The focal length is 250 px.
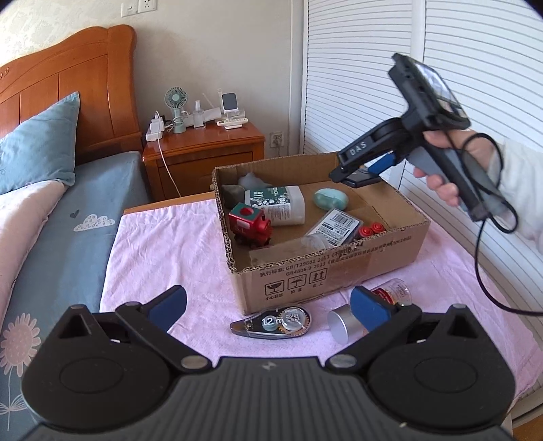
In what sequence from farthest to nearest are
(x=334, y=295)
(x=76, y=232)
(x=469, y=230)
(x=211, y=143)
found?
(x=211, y=143), (x=76, y=232), (x=469, y=230), (x=334, y=295)

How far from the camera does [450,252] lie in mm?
334

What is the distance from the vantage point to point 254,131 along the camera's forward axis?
0.968 metres

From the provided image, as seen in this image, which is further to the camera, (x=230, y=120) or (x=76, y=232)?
(x=230, y=120)

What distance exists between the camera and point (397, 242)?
0.273 m

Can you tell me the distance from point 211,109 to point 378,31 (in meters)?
0.835

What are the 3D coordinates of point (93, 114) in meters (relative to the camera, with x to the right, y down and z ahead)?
(-0.742, -0.482, 0.805)

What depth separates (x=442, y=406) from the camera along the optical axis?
0.116 ft

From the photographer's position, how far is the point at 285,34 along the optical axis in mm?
1029

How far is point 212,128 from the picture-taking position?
40.41 inches

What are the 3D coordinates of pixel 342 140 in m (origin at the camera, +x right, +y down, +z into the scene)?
(0.319, -0.380, 1.018)

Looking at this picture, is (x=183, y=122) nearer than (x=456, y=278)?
No

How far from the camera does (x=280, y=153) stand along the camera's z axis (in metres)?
1.458

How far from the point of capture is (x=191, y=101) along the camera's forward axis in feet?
3.572

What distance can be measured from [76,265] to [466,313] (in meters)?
0.621

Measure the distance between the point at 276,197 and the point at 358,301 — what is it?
0.250m

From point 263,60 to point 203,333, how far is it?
1288mm

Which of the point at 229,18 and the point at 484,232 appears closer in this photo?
the point at 484,232

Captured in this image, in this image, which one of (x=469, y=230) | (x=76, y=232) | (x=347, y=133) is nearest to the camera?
(x=469, y=230)

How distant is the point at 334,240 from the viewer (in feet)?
1.088

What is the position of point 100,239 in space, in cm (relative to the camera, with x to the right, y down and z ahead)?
(-40.4, 2.8, 51.1)

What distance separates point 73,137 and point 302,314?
1.048m

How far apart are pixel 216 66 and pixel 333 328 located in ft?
4.077
